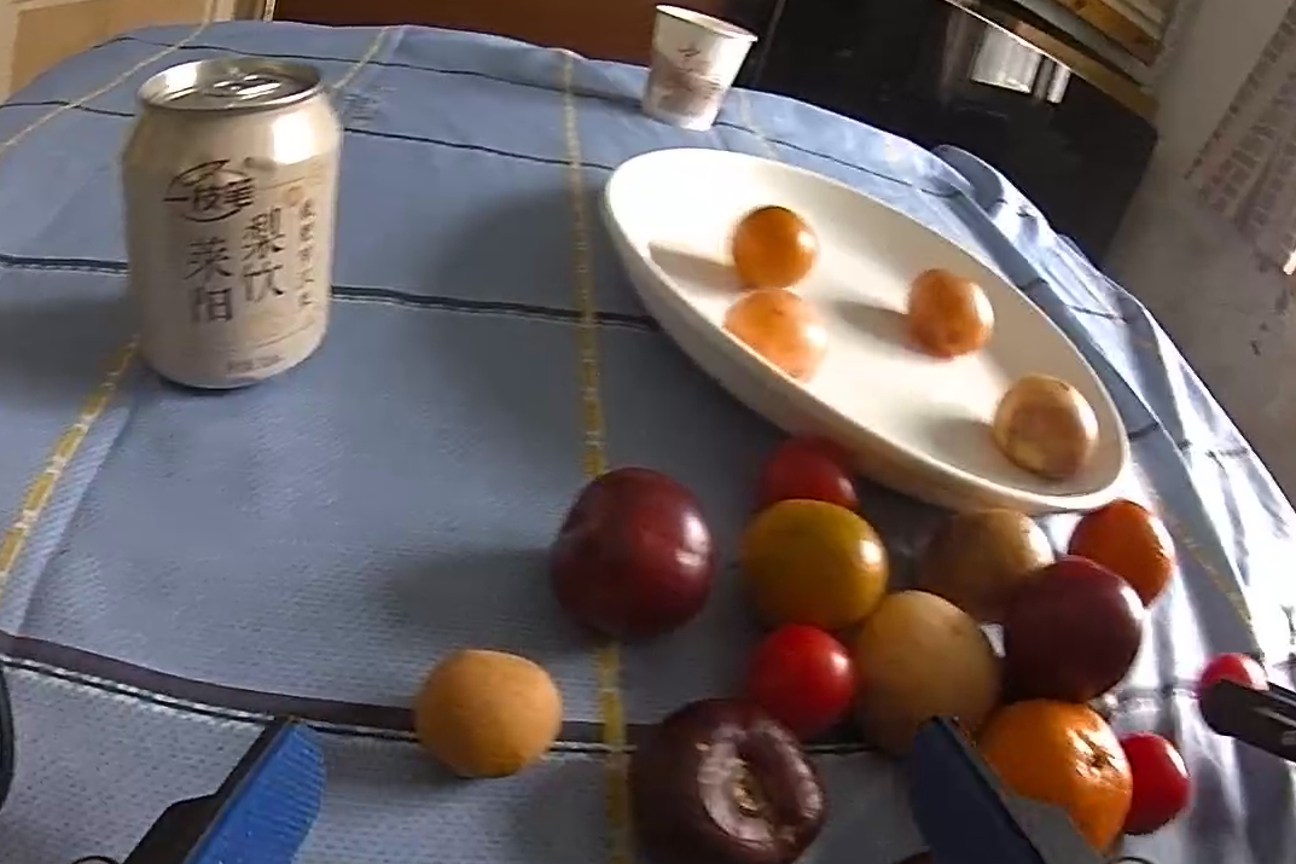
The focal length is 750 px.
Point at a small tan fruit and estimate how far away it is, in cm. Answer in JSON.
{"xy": [487, 713], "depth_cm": 13.7}
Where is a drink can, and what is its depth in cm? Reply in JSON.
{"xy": [231, 221], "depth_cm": 16.1}
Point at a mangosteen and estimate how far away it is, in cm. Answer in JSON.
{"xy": [728, 789], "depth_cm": 14.2}
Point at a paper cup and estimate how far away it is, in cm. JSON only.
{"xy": [698, 64], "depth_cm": 45.3}
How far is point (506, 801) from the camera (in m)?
0.147
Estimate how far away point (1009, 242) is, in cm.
51.1
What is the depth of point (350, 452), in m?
0.200
